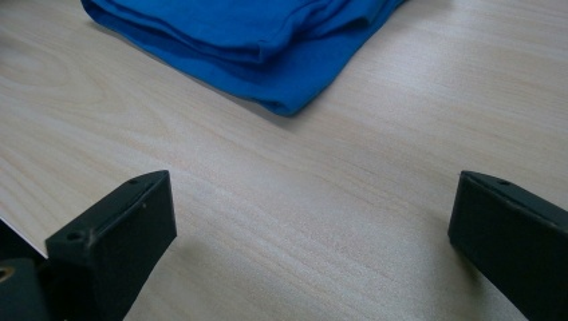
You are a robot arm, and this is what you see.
**Depth reading at the spot at x=458, y=277? Reply in plain English.**
Depth: 9.0 centimeters.

**Distance of the spot at x=237, y=290 relative to the spot at x=251, y=16? Reply in plain English.**
About 13.2 centimeters, straight-line.

**Can you estimate how far the spot at x=551, y=38 is from the spot at x=275, y=20? Reply in plain English.**
The distance is about 14.6 centimeters.

